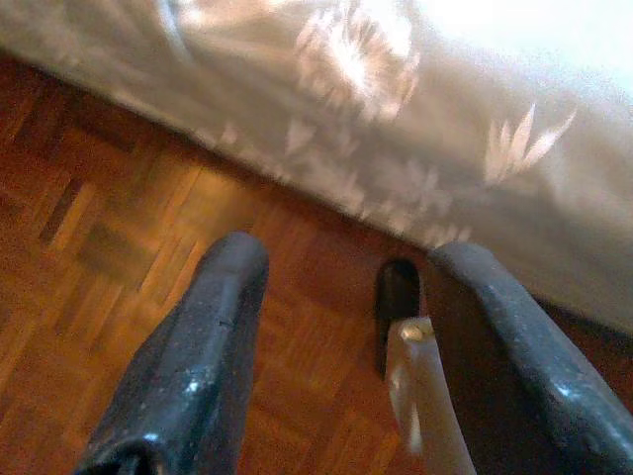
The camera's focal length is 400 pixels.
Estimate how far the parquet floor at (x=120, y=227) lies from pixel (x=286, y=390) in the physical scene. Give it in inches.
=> approximately 16.1 in
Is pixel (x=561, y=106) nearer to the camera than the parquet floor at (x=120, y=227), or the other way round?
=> pixel (x=561, y=106)
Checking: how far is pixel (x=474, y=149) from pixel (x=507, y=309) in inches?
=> approximately 8.2 in
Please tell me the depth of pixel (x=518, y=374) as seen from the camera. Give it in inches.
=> approximately 2.4 in
